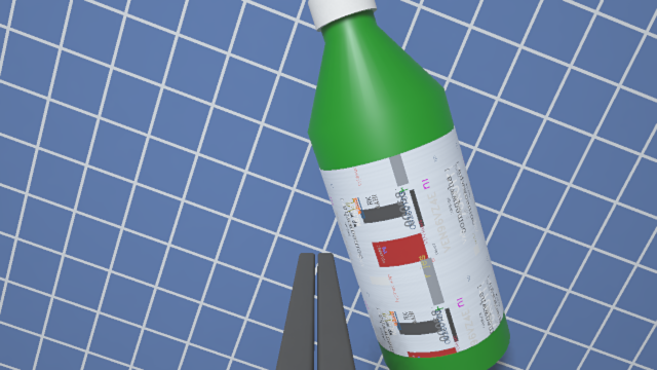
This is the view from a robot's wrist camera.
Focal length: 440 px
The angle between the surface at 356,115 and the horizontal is 32°.
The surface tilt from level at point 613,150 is 0°.
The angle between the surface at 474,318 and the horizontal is 25°.
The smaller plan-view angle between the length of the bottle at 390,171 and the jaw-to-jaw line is 71°.
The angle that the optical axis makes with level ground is 78°.
